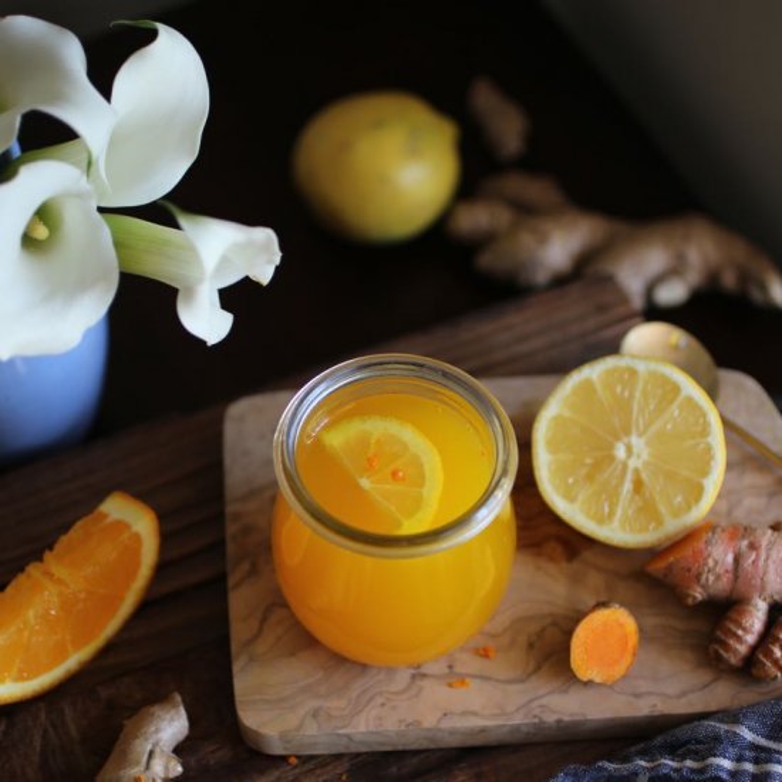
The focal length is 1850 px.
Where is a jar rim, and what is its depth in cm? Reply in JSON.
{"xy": [395, 373], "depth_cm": 58.6}
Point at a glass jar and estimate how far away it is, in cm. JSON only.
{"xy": [377, 545], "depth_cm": 54.2}
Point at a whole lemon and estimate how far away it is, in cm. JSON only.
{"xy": [377, 165], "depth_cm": 70.2}
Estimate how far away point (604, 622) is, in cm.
59.4
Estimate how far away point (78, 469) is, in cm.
64.2
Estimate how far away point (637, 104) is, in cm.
78.1
